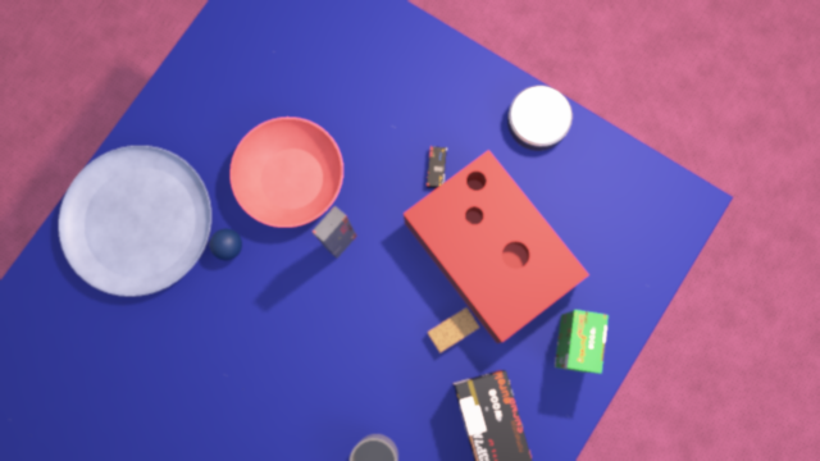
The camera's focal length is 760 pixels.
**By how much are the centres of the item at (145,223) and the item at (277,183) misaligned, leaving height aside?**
216 mm.

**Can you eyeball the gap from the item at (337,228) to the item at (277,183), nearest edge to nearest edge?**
29 mm.

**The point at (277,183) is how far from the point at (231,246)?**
113 mm.

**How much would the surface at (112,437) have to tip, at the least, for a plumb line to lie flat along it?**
90°.

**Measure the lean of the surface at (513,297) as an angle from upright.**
90°.

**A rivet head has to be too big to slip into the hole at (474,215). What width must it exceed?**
24 mm.

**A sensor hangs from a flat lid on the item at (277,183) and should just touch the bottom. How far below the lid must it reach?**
40 mm.

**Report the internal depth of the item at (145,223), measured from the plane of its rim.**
18 mm.

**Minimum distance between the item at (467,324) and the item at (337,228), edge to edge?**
158 mm.

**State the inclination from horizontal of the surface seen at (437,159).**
0°.

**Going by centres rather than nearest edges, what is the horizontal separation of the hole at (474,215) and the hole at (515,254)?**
73 mm.

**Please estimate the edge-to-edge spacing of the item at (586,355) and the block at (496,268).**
21 mm.

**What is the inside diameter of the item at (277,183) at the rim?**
147 mm.

